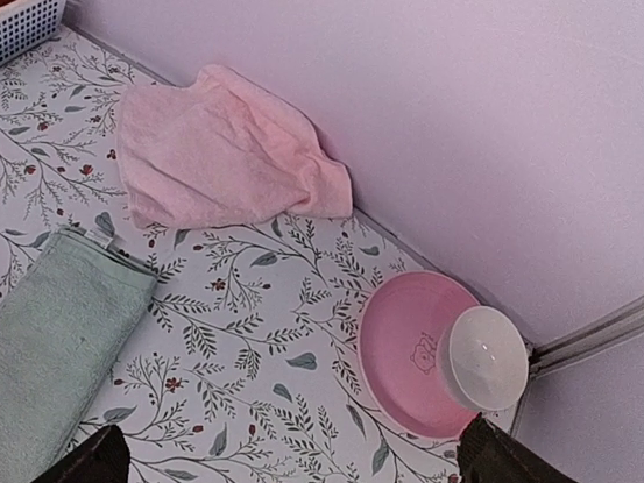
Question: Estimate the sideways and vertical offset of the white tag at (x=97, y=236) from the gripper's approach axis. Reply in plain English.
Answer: The in-plane displacement from the gripper axis to the white tag at (x=97, y=236) amounts to 0.204 metres to the left and 0.068 metres down.

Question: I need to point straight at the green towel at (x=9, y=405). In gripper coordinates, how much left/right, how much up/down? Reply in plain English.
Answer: Aligning the claw with the green towel at (x=9, y=405) in the gripper's own frame takes 0.257 metres to the left and 0.165 metres down.

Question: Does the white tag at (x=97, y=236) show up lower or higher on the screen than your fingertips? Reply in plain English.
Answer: The white tag at (x=97, y=236) is higher in the picture.

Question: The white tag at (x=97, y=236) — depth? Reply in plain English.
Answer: Seen from the camera, the white tag at (x=97, y=236) lies at a depth of 0.388 metres.

